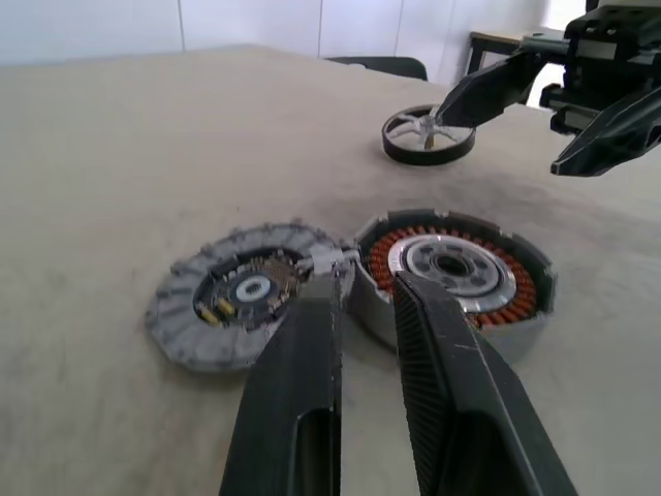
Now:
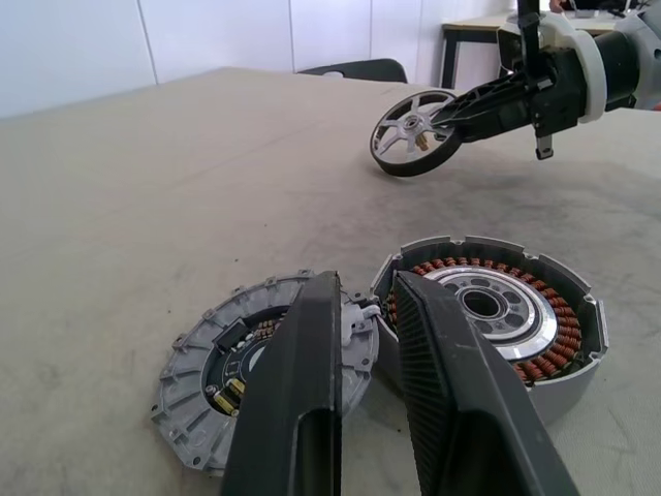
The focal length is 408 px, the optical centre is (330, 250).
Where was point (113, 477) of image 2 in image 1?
[105, 363]
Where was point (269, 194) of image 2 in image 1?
[277, 160]
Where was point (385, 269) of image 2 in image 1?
[371, 227]
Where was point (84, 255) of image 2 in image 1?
[97, 188]
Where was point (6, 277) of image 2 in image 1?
[24, 197]
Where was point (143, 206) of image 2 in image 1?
[157, 154]
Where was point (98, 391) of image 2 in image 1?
[99, 297]
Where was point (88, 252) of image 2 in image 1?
[102, 186]
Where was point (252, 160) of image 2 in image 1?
[265, 129]
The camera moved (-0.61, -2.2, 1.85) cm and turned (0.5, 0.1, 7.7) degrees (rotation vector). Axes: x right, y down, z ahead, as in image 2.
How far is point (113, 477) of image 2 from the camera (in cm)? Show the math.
Same point in image 1: (105, 363)
Lens distortion: small
Without the rotation = (105, 363) rotated by (-0.5, -0.1, -7.7) degrees = (121, 396)
Shift in y = 396 - 477 = -81 px
Pixels from centre = 396 - 250 = 146 px
Depth = (focal length * move down - pixels from centre * move ahead) / shift = (408 * (-2.2) - 146 * 1.85) / (-81) = (-897.6 - 270.1) / (-81) = -1167.7 / (-81) = 14.4 cm
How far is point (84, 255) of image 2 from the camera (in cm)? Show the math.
Same point in image 1: (97, 188)
Lens distortion: small
Without the rotation = (97, 188) rotated by (-0.5, -0.1, -7.7) degrees = (90, 223)
Shift in y = 223 - 255 = -32 px
Pixels from centre = 223 - 250 = -27 px
Depth = (focal length * move down - pixels from centre * move ahead) / shift = (408 * (-2.2) - (-27) * 1.85) / (-32) = (-897.6 - (-49.95)) / (-32) = -847.65 / (-32) = 26.5 cm
